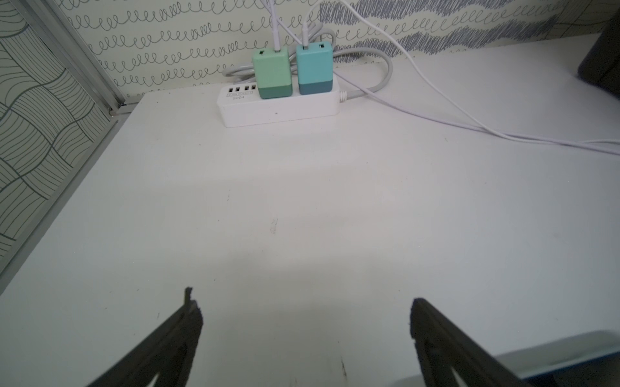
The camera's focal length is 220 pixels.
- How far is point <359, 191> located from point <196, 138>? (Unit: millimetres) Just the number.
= 241
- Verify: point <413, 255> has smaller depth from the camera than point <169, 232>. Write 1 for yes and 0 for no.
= 1
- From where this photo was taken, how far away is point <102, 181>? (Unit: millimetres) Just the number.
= 277
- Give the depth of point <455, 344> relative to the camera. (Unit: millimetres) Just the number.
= 70
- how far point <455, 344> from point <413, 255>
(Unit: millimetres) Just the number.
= 112
